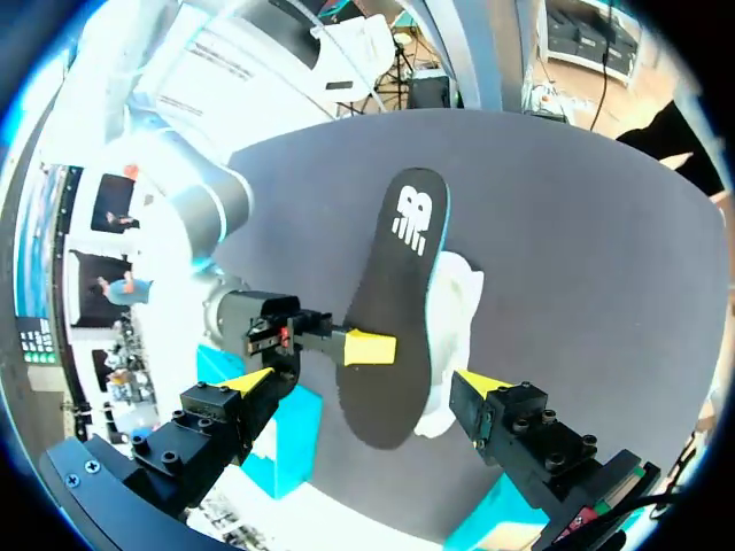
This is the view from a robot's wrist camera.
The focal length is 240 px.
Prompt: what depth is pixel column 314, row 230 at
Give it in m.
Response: 0.512 metres.

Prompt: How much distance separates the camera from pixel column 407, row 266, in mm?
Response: 191 millimetres.

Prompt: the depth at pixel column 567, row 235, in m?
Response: 0.279 metres.

